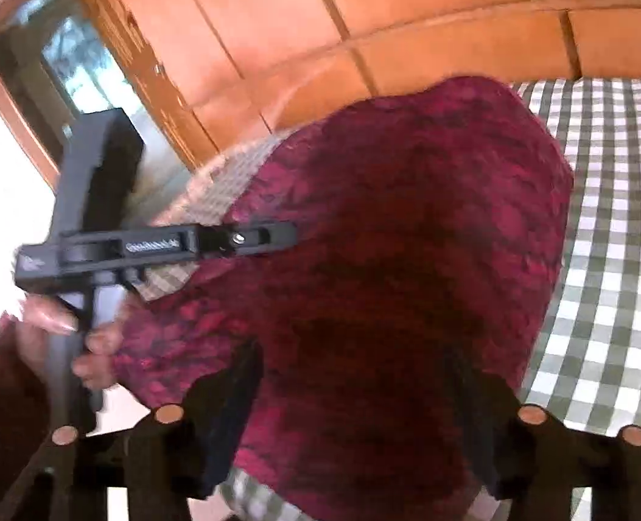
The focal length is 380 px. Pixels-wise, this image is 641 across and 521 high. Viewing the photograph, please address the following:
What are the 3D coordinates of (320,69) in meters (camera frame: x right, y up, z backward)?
(-0.003, 0.386, -0.689)

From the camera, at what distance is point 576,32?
343 millimetres

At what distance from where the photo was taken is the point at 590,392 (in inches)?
6.27

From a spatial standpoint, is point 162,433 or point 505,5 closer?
point 162,433

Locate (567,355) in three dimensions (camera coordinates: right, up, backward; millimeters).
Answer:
(146, -58, -183)

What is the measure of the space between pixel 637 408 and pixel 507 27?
20.09 inches

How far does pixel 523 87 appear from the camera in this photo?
0.44 m

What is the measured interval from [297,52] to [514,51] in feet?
1.40

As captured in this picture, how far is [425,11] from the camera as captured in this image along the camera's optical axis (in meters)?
0.48

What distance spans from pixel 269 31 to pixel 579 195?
0.67 metres

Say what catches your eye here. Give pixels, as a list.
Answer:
- doorway [60, 74]

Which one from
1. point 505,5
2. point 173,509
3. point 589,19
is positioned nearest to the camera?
point 173,509

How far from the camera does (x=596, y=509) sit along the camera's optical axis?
57 mm

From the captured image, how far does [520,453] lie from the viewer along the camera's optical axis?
6.9cm

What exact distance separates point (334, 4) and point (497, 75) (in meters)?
0.31

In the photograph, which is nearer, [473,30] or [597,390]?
[597,390]

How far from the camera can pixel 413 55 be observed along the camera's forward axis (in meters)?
0.56

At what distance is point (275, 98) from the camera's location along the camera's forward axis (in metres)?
0.82
